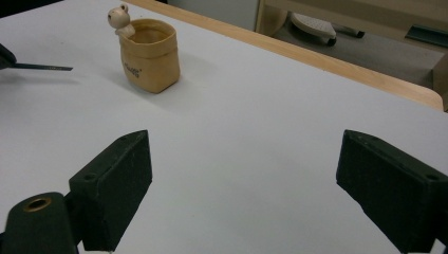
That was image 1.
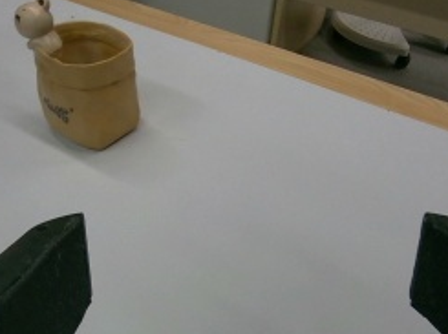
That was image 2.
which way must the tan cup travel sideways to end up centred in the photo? right
